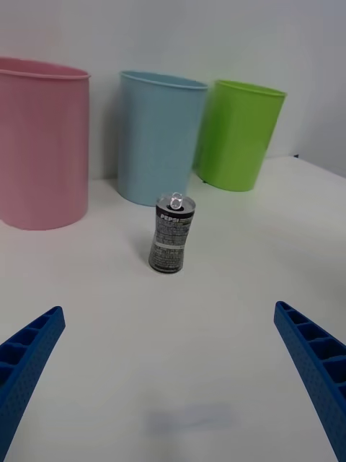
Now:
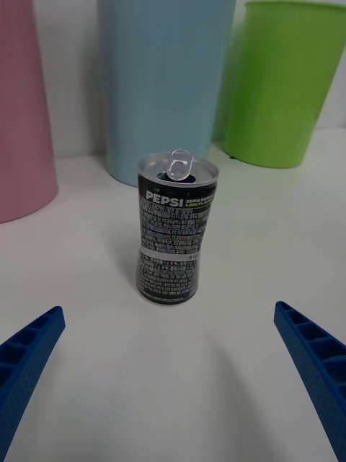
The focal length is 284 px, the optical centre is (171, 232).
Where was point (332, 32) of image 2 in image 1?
[269, 107]
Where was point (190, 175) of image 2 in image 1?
[181, 206]
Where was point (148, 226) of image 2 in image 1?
[160, 231]
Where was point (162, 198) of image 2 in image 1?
[169, 217]
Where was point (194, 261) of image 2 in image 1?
[182, 249]
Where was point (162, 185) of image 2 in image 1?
[169, 212]
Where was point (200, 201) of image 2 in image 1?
[186, 219]
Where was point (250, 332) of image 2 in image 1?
[210, 286]
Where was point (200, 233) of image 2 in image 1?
[186, 235]
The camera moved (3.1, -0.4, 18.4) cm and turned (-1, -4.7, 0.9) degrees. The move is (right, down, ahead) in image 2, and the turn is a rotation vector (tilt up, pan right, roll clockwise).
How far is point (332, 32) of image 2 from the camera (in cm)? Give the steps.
Same point in image 1: (269, 107)
Lens distortion: small
With the camera's turn undone = (269, 107) rotated by (1, 4.7, -0.9) degrees = (295, 95)
Disparity in y = 95 − 32 = 63 px
Pixels from centre = 95 − 232 = -137 px
Depth = (focal length × move down − pixels from centre × move ahead) ÷ disparity = (284 × (-0.4) − (-137) × 18.4) ÷ 63 = (-113.6 − (-2520.8)) ÷ 63 = 2407.2 ÷ 63 = 38.2 cm
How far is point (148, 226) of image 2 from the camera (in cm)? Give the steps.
Same point in image 1: (160, 231)
Lens distortion: small
With the camera's turn undone = (160, 231) rotated by (1, 4.7, -0.9) degrees = (183, 226)
Disparity in x = 183 − 148 = 35 px
Pixels from centre = 183 − 171 = 12 px
Depth = (focal length × move right − pixels from centre × move ahead) ÷ disparity = (284 × 3.1 − 12 × 18.4) ÷ 35 = (880.4 − 220.8) ÷ 35 = 659.6 ÷ 35 = 18.8 cm
